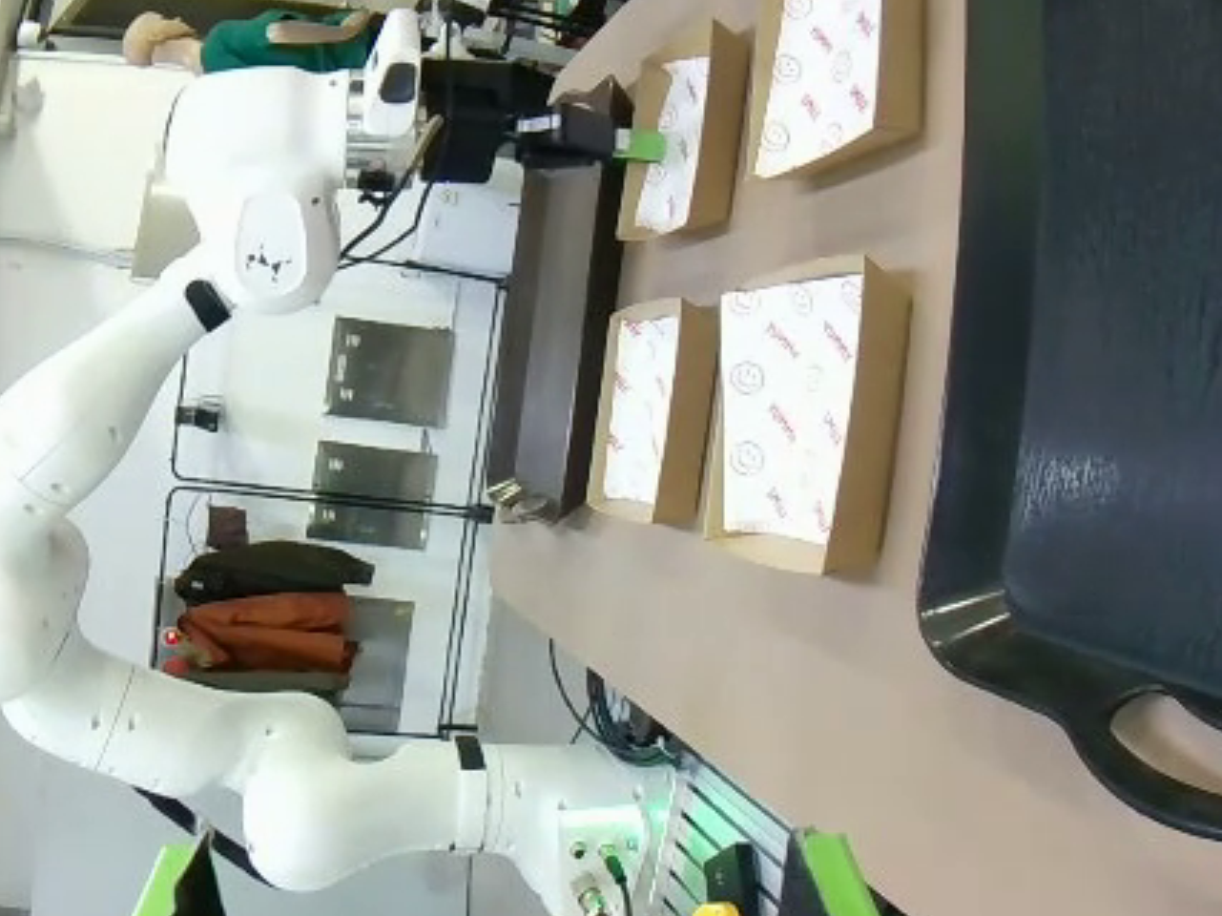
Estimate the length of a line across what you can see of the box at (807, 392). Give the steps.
Actual size ≈ 15.2 cm
Edges: (791, 568), (820, 260)
Size in pixels = sqrt((820 - 791)^2 + (568 - 260)^2) = 309 px
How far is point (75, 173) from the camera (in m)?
4.070
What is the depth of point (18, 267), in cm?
405.1
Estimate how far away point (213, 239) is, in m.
0.703
